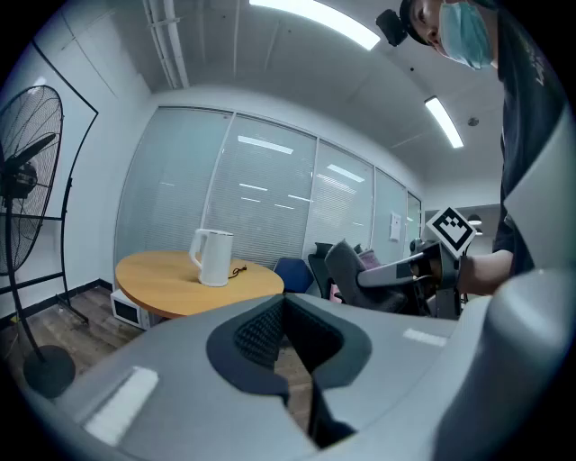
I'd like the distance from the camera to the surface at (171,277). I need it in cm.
51.6 cm.

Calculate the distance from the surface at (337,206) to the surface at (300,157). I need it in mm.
763 mm.

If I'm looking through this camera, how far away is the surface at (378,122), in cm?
196.6 cm.

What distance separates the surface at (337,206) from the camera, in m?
1.653 m.

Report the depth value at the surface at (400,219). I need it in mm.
2114 mm.

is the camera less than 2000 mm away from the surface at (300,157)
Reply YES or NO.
YES.

